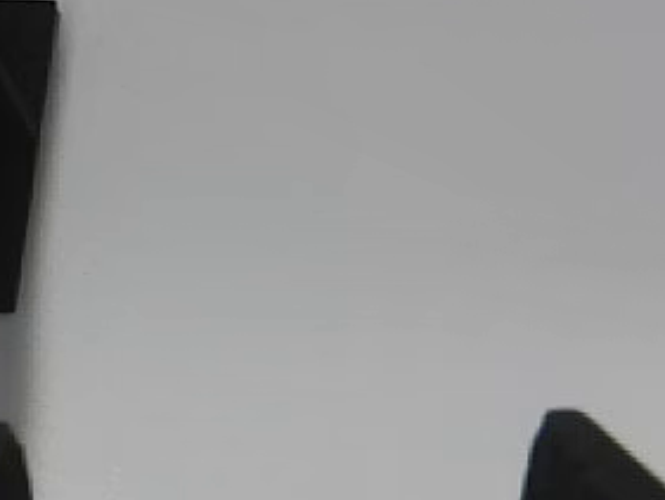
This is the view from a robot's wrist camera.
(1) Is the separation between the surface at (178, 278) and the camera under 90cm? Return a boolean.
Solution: True
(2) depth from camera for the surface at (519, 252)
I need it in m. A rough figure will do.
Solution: I'd estimate 0.43m.
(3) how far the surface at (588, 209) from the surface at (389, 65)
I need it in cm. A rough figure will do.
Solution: About 10cm, straight-line.
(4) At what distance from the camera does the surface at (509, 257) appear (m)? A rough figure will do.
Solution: Close to 0.43m.
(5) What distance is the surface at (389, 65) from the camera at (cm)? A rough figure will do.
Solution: The surface at (389, 65) sits about 48cm away.
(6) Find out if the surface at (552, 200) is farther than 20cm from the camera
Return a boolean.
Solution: True
